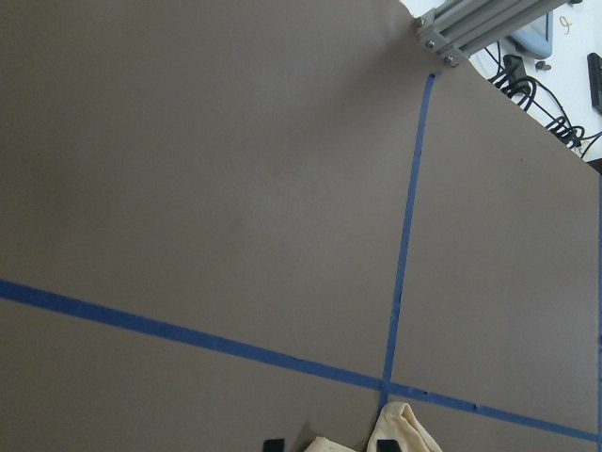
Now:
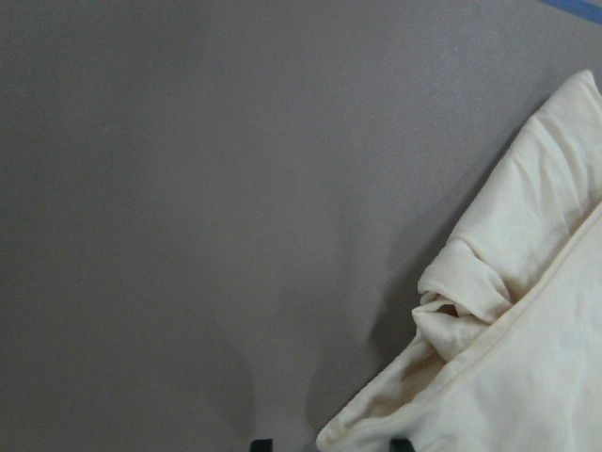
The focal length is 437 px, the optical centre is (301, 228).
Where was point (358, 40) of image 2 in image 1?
[185, 438]
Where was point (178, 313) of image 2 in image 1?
out of view
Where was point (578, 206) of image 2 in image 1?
out of view
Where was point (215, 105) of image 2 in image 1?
out of view
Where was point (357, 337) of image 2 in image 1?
out of view
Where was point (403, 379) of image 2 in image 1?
out of view
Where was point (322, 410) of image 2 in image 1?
out of view
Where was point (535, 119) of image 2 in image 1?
out of view
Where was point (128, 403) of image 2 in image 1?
out of view
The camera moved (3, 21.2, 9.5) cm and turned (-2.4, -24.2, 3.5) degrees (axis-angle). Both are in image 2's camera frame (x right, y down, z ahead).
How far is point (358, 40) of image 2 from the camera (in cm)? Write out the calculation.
Same point in image 1: (185, 438)
Lens distortion: small
With the camera's turn undone = (185, 438) rotated by (2.4, 24.2, -3.5) degrees = (385, 414)
Parallax in y = 414 - 40 = 374 px
Pixels from centre = 414 - 228 = 186 px
Depth = (focal length × move down - pixels from centre × move ahead) / parallax = (437 × 21.2 - 186 × 9.5) / 374 = (9264.4 - 1767) / 374 = 7497.4 / 374 = 20.0 cm
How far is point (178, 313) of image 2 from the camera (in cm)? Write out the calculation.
Same point in image 1: out of view, so can't triangulate
Depth ≈ 17.1 cm
